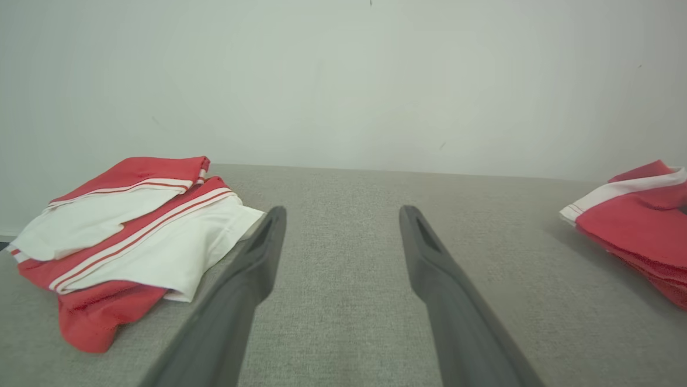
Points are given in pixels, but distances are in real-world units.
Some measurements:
The point at (572,56) and the point at (261,152) sit about 65.3 centimeters from each other.
The direct distance between the point at (539,364) and the point at (569,11) works out to 63.5 centimeters.
The range from the camera to the point at (572,56) is 55.3 centimeters.
The depth of the point at (539,364) is 18.2 centimeters.
The Euclidean distance from the point at (170,292) to the point at (513,132) measures 67.7 centimeters.
The camera's distance to the point at (261,152) comes out to 60.1 centimeters.
The estimated depth of the point at (257,68) from the camera is 53.1 centimeters.
From the viewpoint of this photo, the point at (513,132) is 61.5 centimeters away.
